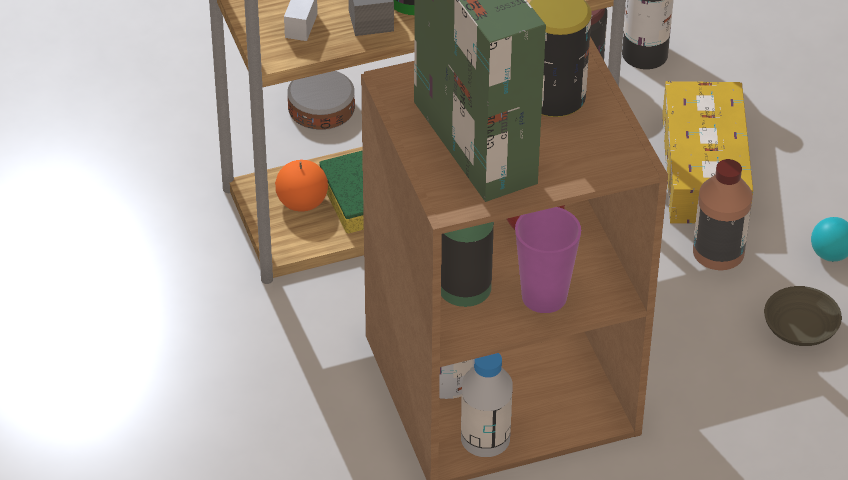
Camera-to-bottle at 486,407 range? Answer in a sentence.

The photo places the bottle at 486,407 at a depth of 2.81 metres.

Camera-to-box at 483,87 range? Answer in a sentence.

The photo places the box at 483,87 at a depth of 2.48 metres.

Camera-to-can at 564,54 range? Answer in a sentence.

The photo places the can at 564,54 at a depth of 2.60 metres.

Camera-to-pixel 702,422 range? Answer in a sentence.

The photo places pixel 702,422 at a depth of 2.92 metres.

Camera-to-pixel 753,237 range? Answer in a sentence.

The photo places pixel 753,237 at a depth of 3.12 metres.

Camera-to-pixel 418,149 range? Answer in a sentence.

The photo places pixel 418,149 at a depth of 2.63 metres.

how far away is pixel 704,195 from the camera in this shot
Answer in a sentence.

The photo places pixel 704,195 at a depth of 3.03 metres.

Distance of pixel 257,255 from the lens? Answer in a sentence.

Seen from the camera, pixel 257,255 lies at a depth of 3.09 metres.

